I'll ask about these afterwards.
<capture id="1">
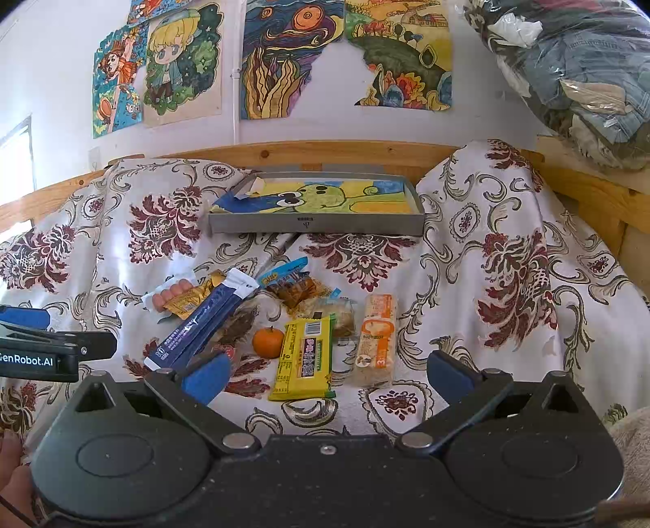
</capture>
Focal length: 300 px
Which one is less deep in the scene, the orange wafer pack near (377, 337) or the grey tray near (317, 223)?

the orange wafer pack

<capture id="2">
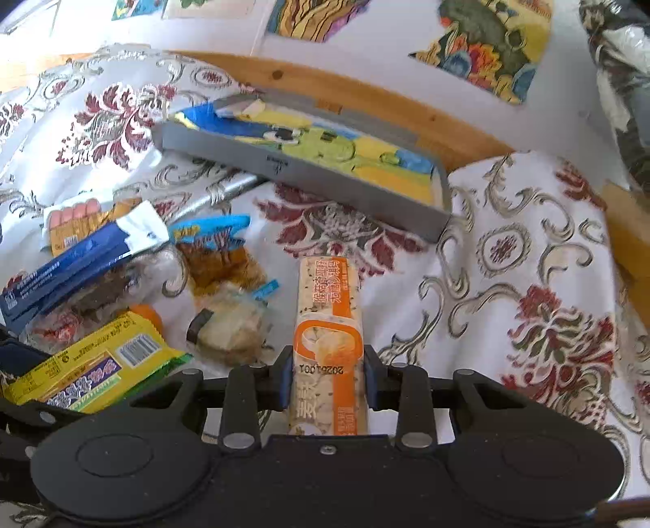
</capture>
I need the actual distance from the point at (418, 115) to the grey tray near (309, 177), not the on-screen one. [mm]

~286 millimeters

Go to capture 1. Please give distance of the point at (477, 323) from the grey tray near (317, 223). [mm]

~275 millimeters

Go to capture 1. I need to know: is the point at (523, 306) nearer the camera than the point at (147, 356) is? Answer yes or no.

yes

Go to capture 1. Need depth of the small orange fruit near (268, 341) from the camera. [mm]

~311 millimeters

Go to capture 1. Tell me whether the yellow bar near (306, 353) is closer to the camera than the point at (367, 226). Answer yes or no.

yes

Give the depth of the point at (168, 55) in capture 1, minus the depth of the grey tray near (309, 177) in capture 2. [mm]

300 millimeters

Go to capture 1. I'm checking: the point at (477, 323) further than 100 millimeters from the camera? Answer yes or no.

yes

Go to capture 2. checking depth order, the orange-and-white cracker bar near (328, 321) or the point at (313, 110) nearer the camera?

the orange-and-white cracker bar near (328, 321)

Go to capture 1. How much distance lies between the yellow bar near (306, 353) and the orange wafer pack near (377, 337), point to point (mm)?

~70 millimeters

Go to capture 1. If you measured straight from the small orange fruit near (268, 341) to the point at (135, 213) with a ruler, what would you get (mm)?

~365 millimeters

